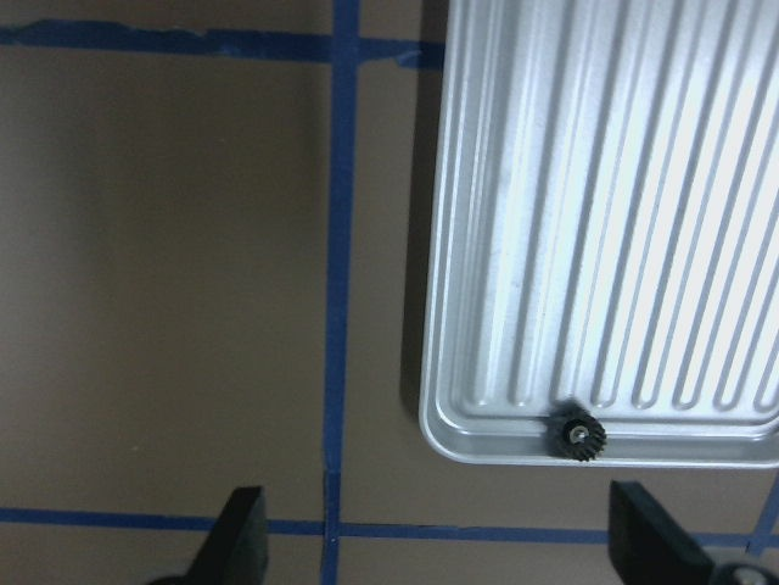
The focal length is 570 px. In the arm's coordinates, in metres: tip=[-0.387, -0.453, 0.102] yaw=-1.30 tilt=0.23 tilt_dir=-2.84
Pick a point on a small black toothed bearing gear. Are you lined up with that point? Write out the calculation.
Small black toothed bearing gear: pixel (577, 435)
Where the gripper would land: (415, 339)
Gap right in the image ~ 0.076 m
Gap up in the image ~ -0.048 m
Image right, in the arm's axes = (cos(yaw), sin(yaw)) = (cos(-1.30), sin(-1.30)) = (0.267, -0.964)
Image up, in the arm's axes = (-sin(yaw), cos(yaw)) = (0.964, 0.267)
Move = gap right * image right + gap up * image up = 0.076 * (0.267, -0.964) + (-0.048) * (0.964, 0.267) = (-0.026, -0.086) m
Goal = tip + move = (-0.387, -0.453) + (-0.026, -0.086) = (-0.413, -0.539) m
Length of the move = sqrt((-0.026)**2 + (-0.086)**2) = 0.090 m
Lined up (within 0.02 m)? 0.090 >= 0.02, so no
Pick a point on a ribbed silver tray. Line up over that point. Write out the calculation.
Ribbed silver tray: pixel (604, 255)
Where the gripper would land: (415, 339)
Gap right in the image ~ 0.082 m
Gap up in the image ~ 0.040 m
Image right, in the arm's axes = (cos(yaw), sin(yaw)) = (cos(-1.30), sin(-1.30)) = (0.267, -0.964)
Image up, in the arm's axes = (-sin(yaw), cos(yaw)) = (0.964, 0.267)
Move = gap right * image right + gap up * image up = 0.082 * (0.267, -0.964) + 0.040 * (0.964, 0.267) = (0.060, -0.068) m
Goal = tip + move = (-0.387, -0.453) + (0.060, -0.068) = (-0.327, -0.521) m
Length of the move = sqrt(0.060**2 + (-0.068)**2) = 0.091 m
Lined up already (within 0.02 m)? 0.091 >= 0.02, so no
